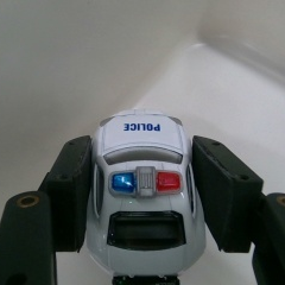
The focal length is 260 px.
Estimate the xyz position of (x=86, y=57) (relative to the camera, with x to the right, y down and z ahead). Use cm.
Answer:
(-2.3, -3.4, 10.1)

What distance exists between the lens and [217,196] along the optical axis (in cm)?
8.1

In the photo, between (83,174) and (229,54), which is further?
(229,54)

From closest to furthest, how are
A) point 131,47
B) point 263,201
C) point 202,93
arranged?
point 263,201 → point 131,47 → point 202,93

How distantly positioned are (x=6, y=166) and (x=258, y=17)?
14.0cm

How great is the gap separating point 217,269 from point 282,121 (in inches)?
3.26

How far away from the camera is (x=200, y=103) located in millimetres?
149

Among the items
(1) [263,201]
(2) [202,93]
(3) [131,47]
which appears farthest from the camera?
(2) [202,93]

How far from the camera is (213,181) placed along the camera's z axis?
83 mm

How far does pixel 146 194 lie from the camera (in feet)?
0.271

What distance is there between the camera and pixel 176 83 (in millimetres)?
153

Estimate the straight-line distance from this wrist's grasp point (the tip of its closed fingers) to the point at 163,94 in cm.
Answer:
5.4

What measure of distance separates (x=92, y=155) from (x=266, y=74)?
4.45 inches

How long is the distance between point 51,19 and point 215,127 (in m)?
0.099

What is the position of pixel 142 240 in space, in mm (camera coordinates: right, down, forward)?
(0, 31, 81)

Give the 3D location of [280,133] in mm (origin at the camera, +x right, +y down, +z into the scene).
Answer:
(72, -5, 142)

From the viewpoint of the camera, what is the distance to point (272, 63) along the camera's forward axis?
14.9 centimetres

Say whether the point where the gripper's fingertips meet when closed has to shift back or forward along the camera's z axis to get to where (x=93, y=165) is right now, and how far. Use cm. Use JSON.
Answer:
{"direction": "back", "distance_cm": 1.9}

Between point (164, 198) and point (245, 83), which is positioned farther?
point (245, 83)

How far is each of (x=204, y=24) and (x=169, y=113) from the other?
0.179 feet

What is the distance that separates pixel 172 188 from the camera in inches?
3.36

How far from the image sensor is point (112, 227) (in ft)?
0.269

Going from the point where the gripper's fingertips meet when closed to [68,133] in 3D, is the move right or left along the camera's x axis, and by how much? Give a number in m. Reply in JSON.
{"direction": "left", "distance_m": 0.035}

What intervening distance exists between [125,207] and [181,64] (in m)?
0.103

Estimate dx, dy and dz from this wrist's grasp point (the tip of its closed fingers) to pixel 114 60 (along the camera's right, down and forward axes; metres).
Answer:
(-0.011, -0.046, 0.004)

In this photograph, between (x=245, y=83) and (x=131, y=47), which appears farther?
(x=245, y=83)

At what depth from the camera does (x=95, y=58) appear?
0.106 metres
